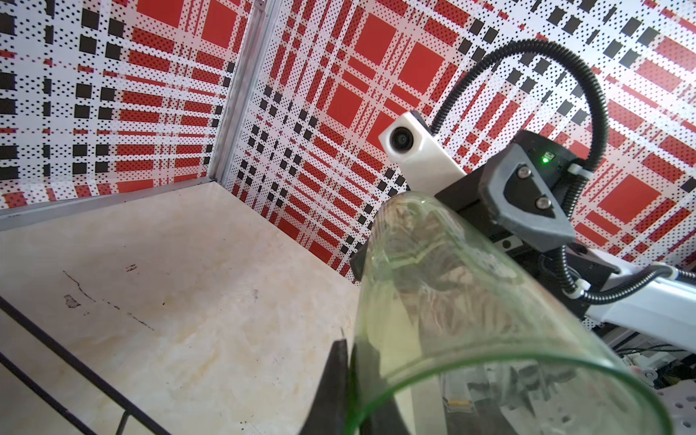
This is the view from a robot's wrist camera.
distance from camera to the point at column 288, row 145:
64.8 centimetres
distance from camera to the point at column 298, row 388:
37.2 centimetres
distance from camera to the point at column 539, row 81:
46.4 centimetres
